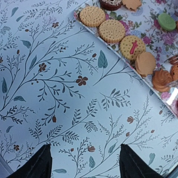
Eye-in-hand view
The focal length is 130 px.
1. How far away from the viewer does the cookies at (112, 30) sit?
203 mm
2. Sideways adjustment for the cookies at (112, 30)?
right 47 mm
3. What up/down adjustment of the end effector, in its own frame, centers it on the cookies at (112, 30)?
up 89 mm
